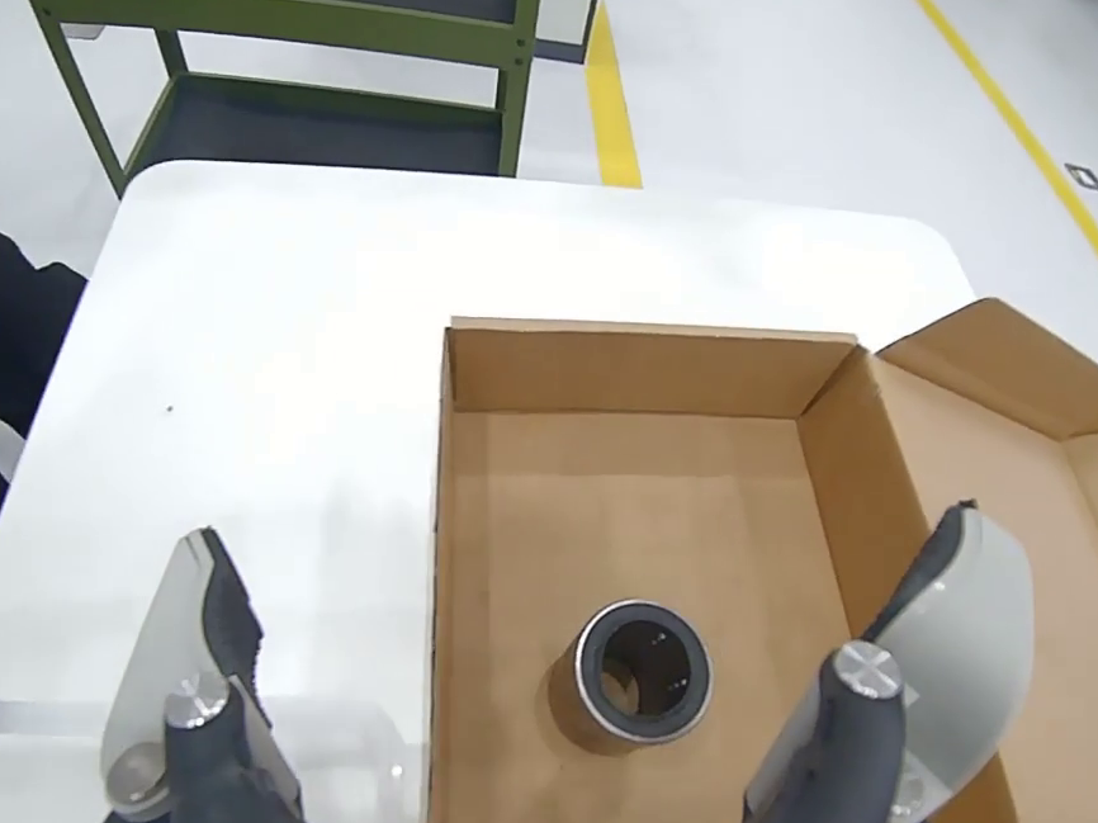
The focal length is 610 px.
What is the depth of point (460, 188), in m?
0.416
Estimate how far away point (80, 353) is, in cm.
32.8
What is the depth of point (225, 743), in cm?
7.8
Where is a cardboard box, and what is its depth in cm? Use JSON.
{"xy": [762, 485], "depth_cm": 33.3}
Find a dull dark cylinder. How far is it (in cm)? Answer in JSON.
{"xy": [633, 680], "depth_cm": 26.1}
